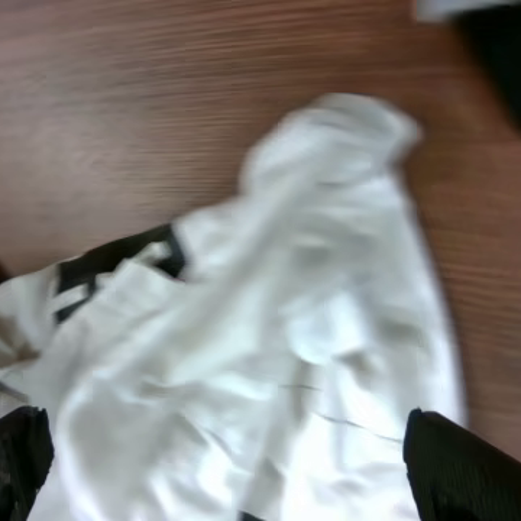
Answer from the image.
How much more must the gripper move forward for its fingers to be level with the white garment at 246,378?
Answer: Still 81 mm.
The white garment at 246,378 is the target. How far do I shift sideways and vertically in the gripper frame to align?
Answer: The gripper should go 8 mm to the right and 52 mm down.
